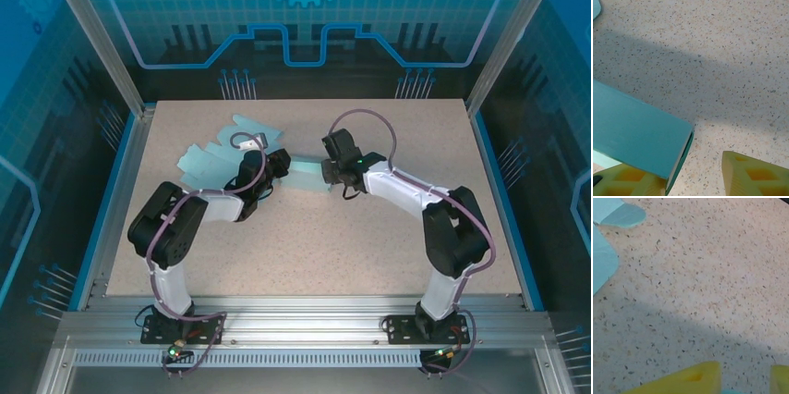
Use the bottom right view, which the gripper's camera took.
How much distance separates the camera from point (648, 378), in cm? Maybe 20 cm.
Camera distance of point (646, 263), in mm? Roughly 241 mm from the viewpoint.
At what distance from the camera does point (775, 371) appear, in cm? The camera is 8 cm from point (775, 371).
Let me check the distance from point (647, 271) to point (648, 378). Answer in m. Straight line: 0.08 m.
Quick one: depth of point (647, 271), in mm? Close to 238 mm.
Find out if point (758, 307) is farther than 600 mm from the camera no
